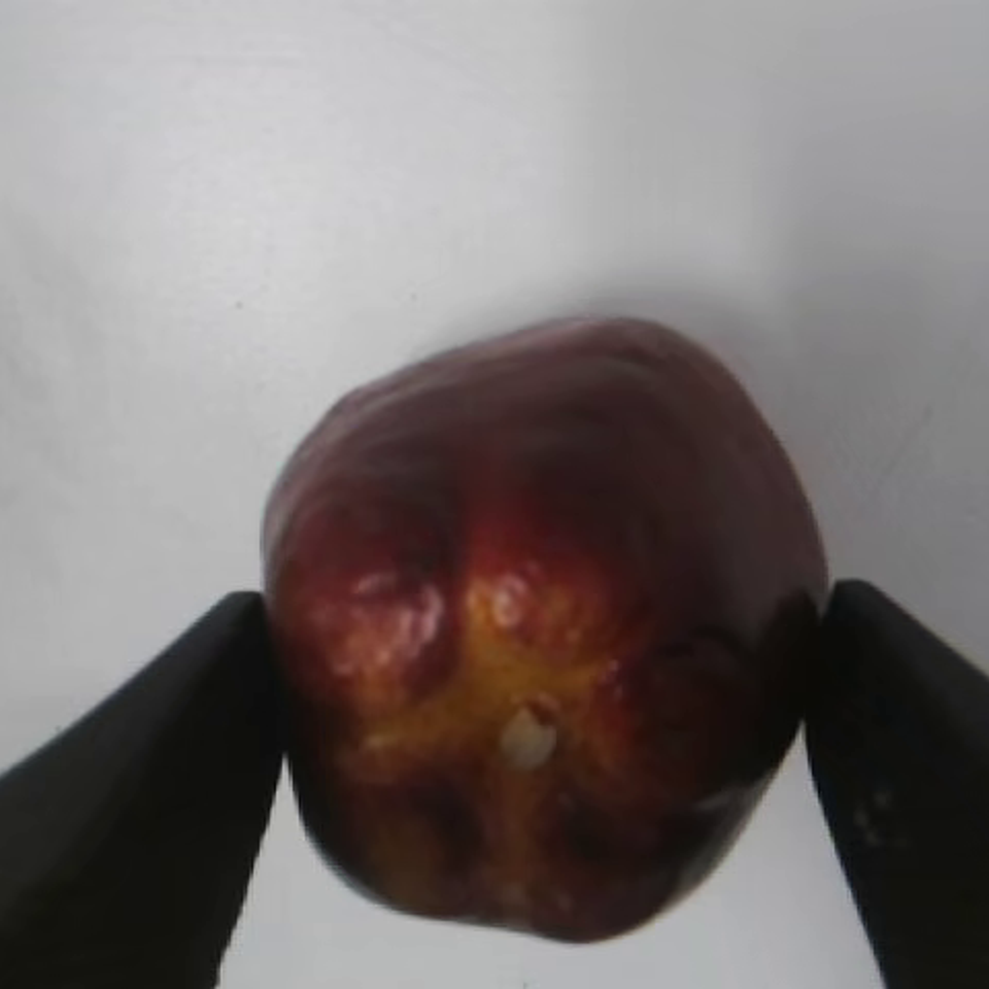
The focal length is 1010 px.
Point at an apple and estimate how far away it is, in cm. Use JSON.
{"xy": [544, 565], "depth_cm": 9.3}
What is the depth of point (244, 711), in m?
0.10
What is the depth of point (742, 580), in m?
0.10
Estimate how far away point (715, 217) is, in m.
0.15
